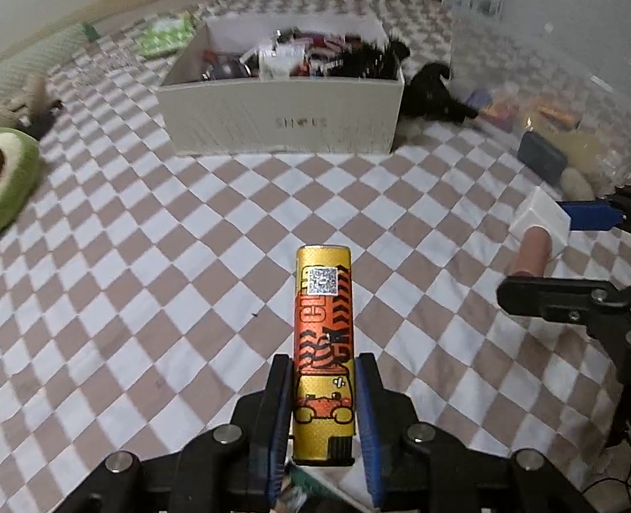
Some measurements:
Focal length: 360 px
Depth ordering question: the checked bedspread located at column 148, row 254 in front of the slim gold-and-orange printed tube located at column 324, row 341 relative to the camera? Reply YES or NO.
NO
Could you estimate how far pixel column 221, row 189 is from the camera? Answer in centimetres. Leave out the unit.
43.2
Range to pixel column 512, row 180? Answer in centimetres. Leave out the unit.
45.6
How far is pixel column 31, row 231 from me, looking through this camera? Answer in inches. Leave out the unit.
15.1
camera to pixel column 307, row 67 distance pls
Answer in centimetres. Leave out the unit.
49.5
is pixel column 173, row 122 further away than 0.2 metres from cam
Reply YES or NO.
YES
